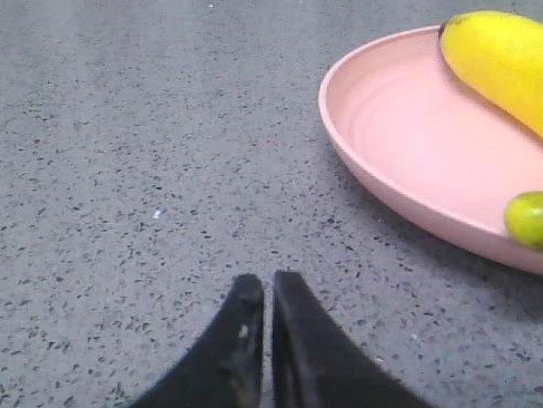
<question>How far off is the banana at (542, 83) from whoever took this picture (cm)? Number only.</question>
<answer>23.6</answer>
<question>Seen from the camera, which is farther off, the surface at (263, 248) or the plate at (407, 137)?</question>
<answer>plate at (407, 137)</answer>
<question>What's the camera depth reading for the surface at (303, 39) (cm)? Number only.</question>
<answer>38.3</answer>
